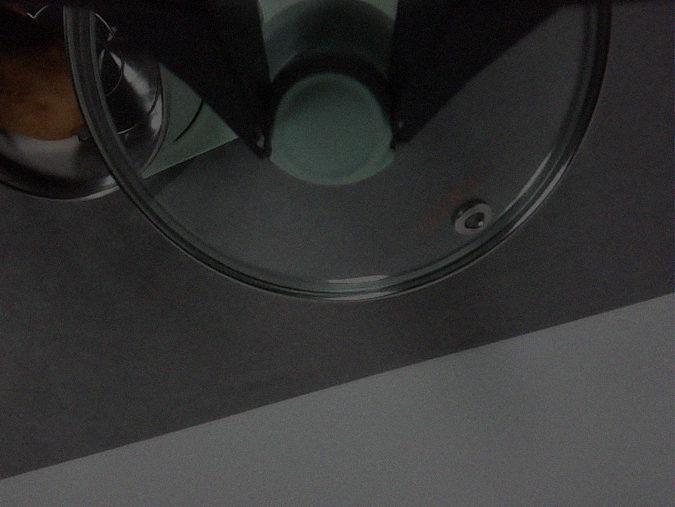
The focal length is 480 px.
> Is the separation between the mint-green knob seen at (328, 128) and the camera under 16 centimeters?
yes
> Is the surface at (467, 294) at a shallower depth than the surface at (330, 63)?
no
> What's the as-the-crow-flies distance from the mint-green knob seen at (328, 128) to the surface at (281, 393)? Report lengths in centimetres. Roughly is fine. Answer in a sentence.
Between the mint-green knob seen at (328, 128) and the surface at (281, 393), the distance is 51 centimeters.
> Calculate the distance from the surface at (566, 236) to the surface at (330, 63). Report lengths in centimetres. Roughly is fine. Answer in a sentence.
The distance separating the surface at (566, 236) and the surface at (330, 63) is roughly 41 centimeters.
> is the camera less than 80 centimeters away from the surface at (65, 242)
yes
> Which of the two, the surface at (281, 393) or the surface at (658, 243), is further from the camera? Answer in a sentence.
From the camera's viewpoint, the farther of the surface at (281, 393) and the surface at (658, 243) is the surface at (281, 393).
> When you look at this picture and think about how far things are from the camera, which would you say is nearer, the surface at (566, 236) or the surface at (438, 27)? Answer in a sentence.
Of the surface at (438, 27) and the surface at (566, 236), the one nearer the lens is the surface at (438, 27).
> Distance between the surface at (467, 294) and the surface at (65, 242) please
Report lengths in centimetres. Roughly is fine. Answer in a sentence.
Between the surface at (467, 294) and the surface at (65, 242), the distance is 41 centimeters.
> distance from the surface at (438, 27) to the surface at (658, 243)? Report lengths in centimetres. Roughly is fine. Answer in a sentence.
A straight line from the surface at (438, 27) to the surface at (658, 243) would be 47 centimeters long.
